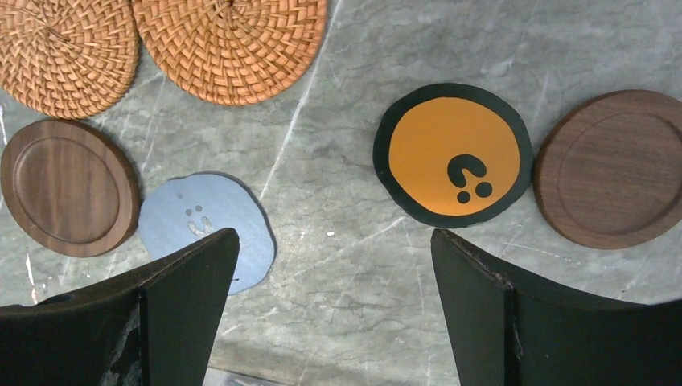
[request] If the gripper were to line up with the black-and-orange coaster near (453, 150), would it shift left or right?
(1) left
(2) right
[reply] 2
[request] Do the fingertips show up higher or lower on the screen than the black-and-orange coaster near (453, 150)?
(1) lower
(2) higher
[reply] 1
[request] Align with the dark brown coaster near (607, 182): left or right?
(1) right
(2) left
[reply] 1
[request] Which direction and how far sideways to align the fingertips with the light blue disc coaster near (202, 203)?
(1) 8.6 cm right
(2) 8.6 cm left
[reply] 2
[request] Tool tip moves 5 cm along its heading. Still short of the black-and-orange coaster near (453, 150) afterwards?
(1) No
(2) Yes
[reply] 2
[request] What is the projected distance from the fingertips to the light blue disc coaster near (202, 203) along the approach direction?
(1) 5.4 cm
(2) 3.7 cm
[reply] 1
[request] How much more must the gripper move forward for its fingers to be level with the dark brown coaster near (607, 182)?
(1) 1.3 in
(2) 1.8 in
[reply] 2
